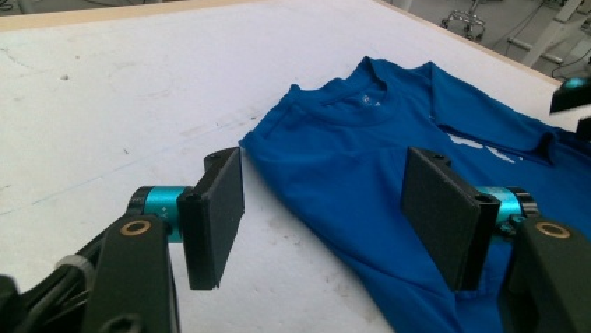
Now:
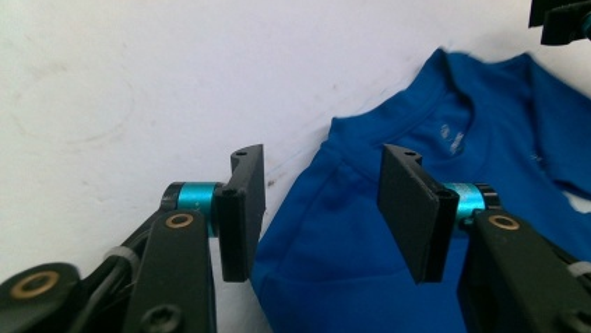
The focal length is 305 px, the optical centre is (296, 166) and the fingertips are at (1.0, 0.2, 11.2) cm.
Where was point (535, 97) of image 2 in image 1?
[434, 85]
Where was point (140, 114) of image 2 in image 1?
[177, 85]
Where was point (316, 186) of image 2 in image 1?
[279, 115]
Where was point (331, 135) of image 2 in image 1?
[290, 91]
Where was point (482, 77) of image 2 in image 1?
[396, 74]
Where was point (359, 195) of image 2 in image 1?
[306, 123]
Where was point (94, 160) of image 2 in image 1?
[153, 103]
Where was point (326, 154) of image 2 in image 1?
[286, 99]
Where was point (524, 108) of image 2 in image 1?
[425, 90]
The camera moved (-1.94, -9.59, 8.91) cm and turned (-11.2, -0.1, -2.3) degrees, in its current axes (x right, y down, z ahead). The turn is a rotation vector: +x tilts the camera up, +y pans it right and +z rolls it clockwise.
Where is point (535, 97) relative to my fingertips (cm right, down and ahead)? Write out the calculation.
Same point in image 1: (434, 85)
Lens distortion: small
With the camera's turn undone = (434, 85) rotated by (11.2, 0.1, 2.3) degrees = (450, 23)
Disparity in x = 450 - 535 = -85 px
Pixels from centre = 450 - 296 = 154 px
Depth = (focal length * move right - pixels from centre * move ahead) / disparity = (305 * (-1.94) - 154 * 8.91) / (-85) = (-591.7 - 1372.14) / (-85) = -1963.84 / (-85) = 23.1 cm
Right of the camera ~ 18.4 cm
Down from the camera ~ -5.3 cm
From the fingertips = (right, down, depth) - fingertips = (18.4, -5.3, 23.1) - (1.0, 0.2, 11.2) = (17.4, -5.5, 11.9) cm
Would closing now pinch that exact spot? no
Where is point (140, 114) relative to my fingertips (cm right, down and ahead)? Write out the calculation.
Same point in image 1: (177, 85)
Lens distortion: small
With the camera's turn undone = (177, 85) rotated by (11.2, 0.1, 2.3) degrees = (173, 12)
Disparity in y = 12 - 114 = -102 px
Pixels from centre = 12 - 166 = -154 px
Depth = (focal length * move down - pixels from centre * move ahead) / disparity = (305 * (-9.59) - (-154) * 8.91) / (-102) = (-2924.95 - (-1372.14)) / (-102) = -1552.81 / (-102) = 15.2 cm
Right of the camera = (x - centre x) * depth / focal length = (140 - 296) * 15.2 / 305 = -7.8 cm
Down from the camera = (y - centre y) * depth / focal length = (114 - 166) * 15.2 / 305 = -2.6 cm
From the fingertips = (right, down, depth) - fingertips = (-7.8, -2.6, 15.2) - (1.0, 0.2, 11.2) = (-8.8, -2.8, 4.0) cm
Would closing now pinch that exact spot? no
